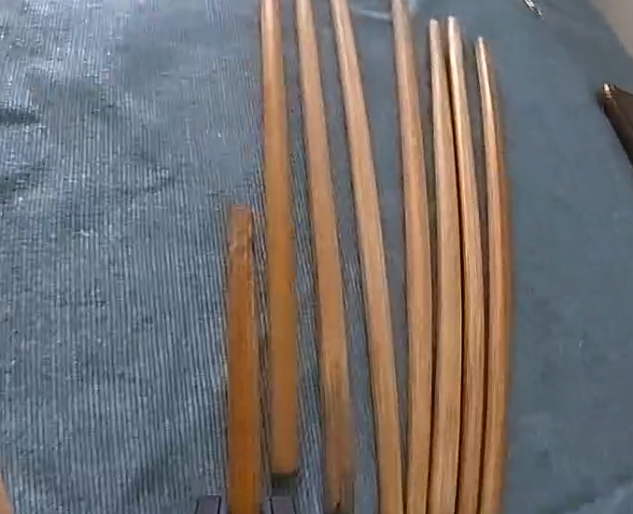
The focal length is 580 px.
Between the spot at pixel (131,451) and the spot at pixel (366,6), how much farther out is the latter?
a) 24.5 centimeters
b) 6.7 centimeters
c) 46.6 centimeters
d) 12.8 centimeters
d) 12.8 centimeters
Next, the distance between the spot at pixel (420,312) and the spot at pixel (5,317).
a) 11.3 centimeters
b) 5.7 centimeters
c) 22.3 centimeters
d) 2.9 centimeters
a) 11.3 centimeters
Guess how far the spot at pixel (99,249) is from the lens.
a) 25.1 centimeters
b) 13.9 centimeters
b) 13.9 centimeters
